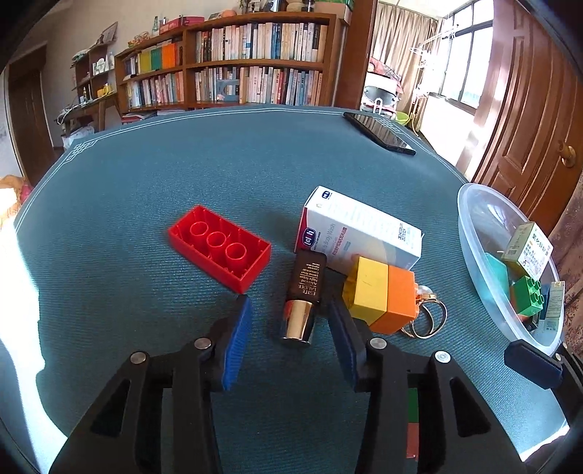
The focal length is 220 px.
1. camera to pixel 139,329 distance pls
Give it in inches. Answer in a sentence.
The distance from the camera to pixel 139,329 is 4.2 in.
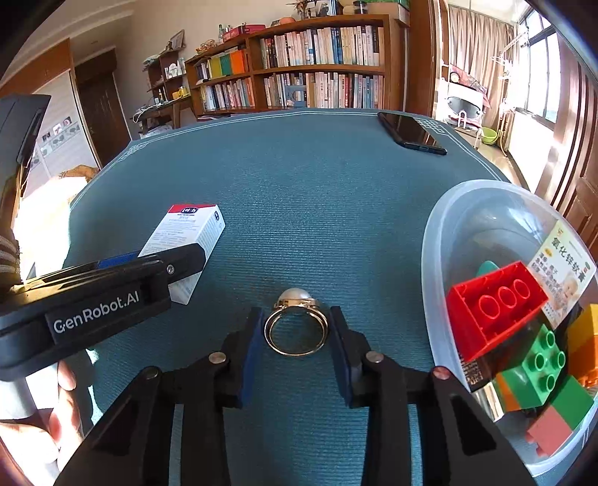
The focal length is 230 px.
2. camera to pixel 444,166 distance pls
Give it in inches. Answer in a sentence.
The distance from the camera to pixel 444,166 is 8.9 in.
